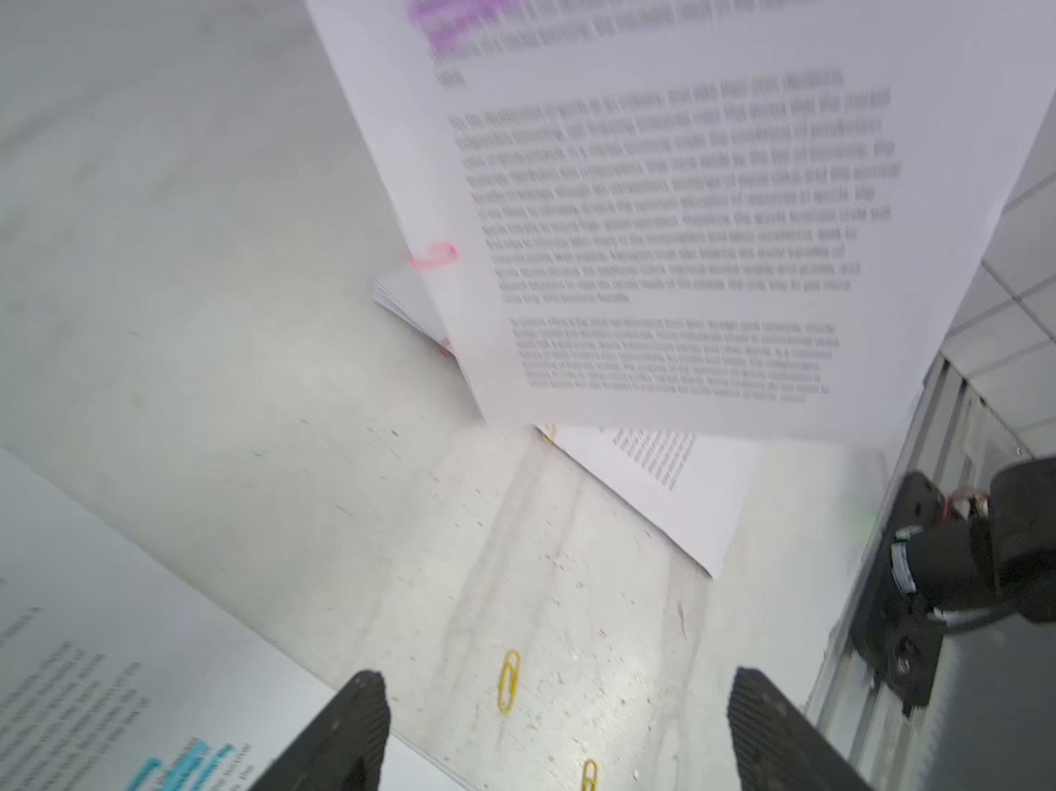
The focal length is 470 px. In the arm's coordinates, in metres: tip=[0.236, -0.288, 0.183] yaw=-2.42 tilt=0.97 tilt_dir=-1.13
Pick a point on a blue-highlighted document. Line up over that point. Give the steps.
Blue-highlighted document: pixel (30, 656)
Spot straight below the gripper: (418, 674)
Offset right in the image ≈ -0.154 m
Offset up in the image ≈ 0.008 m
Image right, in the arm's axes = (cos(yaw), sin(yaw)) = (cos(-2.42), sin(-2.42)) = (-0.751, -0.661)
Image up, in the arm's axes = (-sin(yaw), cos(yaw)) = (0.661, -0.751)
Move = offset right × image right + offset up × image up = -0.154 × (-0.751, -0.661) + 0.008 × (0.661, -0.751) = (0.121, 0.096) m
Goal = tip + move = (0.236, -0.288) + (0.121, 0.096) = (0.357, -0.192) m
Distance to move = √(0.121² + 0.096²) = 0.154 m
Lined up already (within 0.02 m)? 0.154 ≥ 0.02, so no
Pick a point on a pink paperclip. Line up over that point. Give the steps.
Pink paperclip: pixel (436, 256)
Spot straight below the gripper: (418, 674)
Offset right in the image ≈ -0.025 m, ignoring height (the point only appears right of the landing spot because of the viewpoint)
Offset up in the image ≈ 0.150 m
Image right, in the arm's axes = (cos(yaw), sin(yaw)) = (cos(-2.42), sin(-2.42)) = (-0.751, -0.661)
Image up, in the arm's axes = (-sin(yaw), cos(yaw)) = (0.661, -0.751)
Move = offset right × image right + offset up × image up = -0.025 × (-0.751, -0.661) + 0.150 × (0.661, -0.751) = (0.118, -0.096) m
Goal = tip + move = (0.236, -0.288) + (0.118, -0.096) = (0.354, -0.384) m
Distance to move = √(0.118² + (-0.096)²) = 0.152 m
Lined up already (within 0.02 m)? 0.152 ≥ 0.02, so no
